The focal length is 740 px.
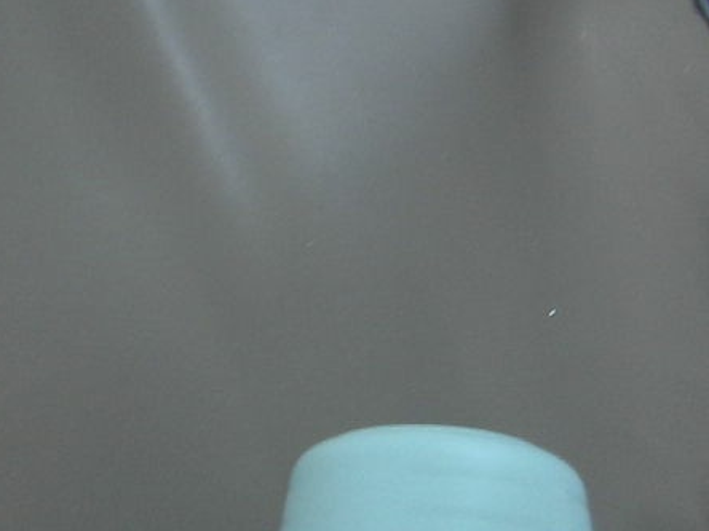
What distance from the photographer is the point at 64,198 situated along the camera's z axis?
1.119ft

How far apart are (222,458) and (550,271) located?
223 mm

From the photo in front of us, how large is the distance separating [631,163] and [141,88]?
32.2 cm

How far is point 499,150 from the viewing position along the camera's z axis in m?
0.455

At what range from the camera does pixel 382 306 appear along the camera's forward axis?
39.2 cm

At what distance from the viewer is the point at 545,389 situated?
41.8cm

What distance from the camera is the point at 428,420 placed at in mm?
383

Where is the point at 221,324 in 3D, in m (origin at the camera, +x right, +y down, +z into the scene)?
(-0.063, 0.028, 0.353)

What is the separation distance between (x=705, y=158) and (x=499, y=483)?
483 millimetres

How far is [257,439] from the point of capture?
1.130ft

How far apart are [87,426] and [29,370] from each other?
3.3 centimetres

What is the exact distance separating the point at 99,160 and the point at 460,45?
9.36 inches

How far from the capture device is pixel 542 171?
1.525ft

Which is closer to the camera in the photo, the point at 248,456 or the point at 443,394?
the point at 248,456

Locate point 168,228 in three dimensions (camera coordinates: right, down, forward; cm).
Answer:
(-8.9, -1.8, 35.6)

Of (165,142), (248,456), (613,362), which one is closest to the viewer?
(248,456)

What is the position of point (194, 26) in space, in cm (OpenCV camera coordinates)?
(-8.5, -12.7, 39.3)

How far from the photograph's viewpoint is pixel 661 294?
47.6cm

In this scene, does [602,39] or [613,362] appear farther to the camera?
[602,39]

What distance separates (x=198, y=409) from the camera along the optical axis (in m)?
0.338

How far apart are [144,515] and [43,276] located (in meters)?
0.112

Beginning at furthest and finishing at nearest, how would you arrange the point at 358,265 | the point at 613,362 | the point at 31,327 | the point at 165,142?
the point at 613,362, the point at 358,265, the point at 165,142, the point at 31,327
